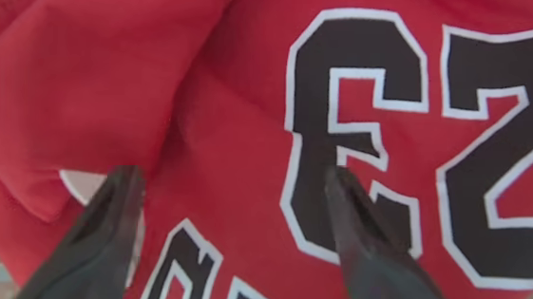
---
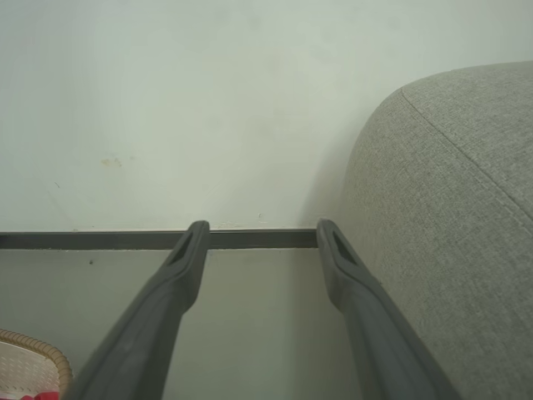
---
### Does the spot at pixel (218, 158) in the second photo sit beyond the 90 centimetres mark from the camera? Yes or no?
No

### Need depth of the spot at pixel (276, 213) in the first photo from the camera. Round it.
Roughly 12 centimetres from the viewpoint.

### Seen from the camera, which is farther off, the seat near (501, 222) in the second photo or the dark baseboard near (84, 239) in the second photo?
It's the dark baseboard.

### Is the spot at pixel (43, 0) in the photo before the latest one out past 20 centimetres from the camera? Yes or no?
No

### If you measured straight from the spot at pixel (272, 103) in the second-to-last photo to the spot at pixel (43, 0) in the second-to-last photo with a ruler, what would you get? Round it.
7 centimetres

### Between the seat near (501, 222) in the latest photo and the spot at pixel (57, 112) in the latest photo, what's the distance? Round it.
54 centimetres

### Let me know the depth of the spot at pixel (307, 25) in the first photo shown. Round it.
The depth is 14 centimetres.

